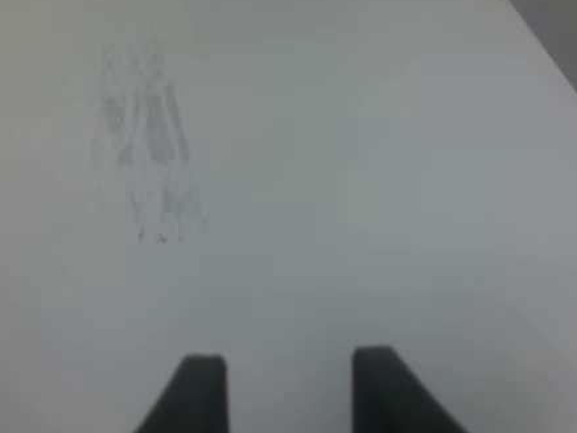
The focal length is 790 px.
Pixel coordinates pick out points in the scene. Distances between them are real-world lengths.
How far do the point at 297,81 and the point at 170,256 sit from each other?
15.5 centimetres

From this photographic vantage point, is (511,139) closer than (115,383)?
No

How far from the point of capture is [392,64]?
523mm

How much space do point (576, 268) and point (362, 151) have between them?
0.133 metres

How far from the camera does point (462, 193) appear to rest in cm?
45.7

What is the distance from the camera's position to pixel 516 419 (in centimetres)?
37.6

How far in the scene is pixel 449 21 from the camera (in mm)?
549

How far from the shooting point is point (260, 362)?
0.390m

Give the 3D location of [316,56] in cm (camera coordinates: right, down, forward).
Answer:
(1.8, -10.7, 52.7)

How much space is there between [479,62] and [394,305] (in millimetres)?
197

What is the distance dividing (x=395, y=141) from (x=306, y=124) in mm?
55

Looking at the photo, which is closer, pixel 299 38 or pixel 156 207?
pixel 156 207

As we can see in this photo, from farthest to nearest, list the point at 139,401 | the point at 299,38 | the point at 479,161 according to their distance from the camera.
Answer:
the point at 299,38, the point at 479,161, the point at 139,401

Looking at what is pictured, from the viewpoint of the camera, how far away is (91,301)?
0.409m

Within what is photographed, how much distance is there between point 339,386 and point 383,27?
0.879 ft

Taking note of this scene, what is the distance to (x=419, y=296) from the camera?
414mm

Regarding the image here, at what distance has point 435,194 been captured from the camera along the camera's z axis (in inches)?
17.94

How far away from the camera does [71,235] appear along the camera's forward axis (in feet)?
1.426

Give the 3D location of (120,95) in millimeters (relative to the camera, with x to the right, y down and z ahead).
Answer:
(-107, -77, 502)

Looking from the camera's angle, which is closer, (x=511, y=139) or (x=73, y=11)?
(x=511, y=139)

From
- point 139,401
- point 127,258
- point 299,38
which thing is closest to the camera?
point 139,401

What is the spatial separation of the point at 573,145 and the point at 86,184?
28.6 cm

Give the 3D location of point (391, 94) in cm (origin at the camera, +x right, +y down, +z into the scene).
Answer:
(6.5, -7.7, 50.5)
